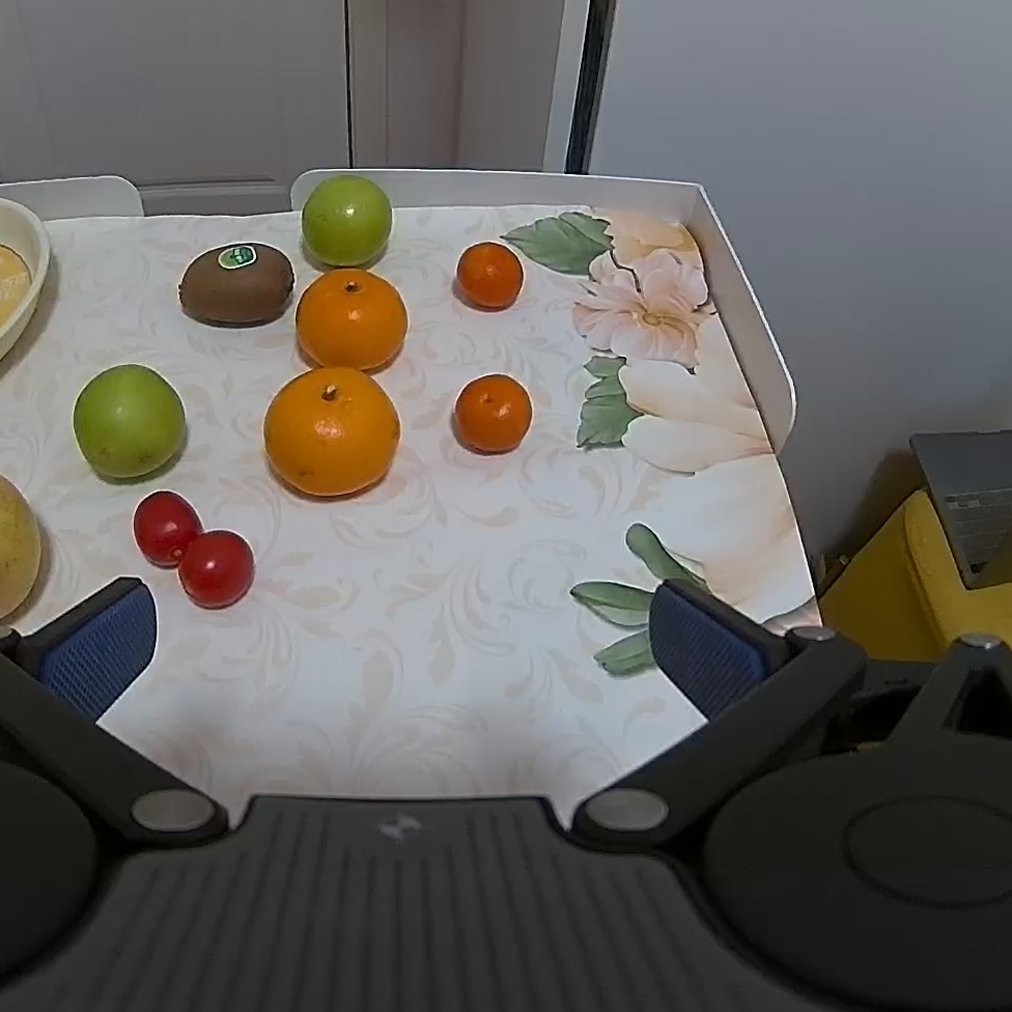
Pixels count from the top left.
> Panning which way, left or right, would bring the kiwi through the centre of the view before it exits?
Left
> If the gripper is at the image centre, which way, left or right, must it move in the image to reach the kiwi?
Left
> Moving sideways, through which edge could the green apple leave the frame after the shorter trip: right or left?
Left
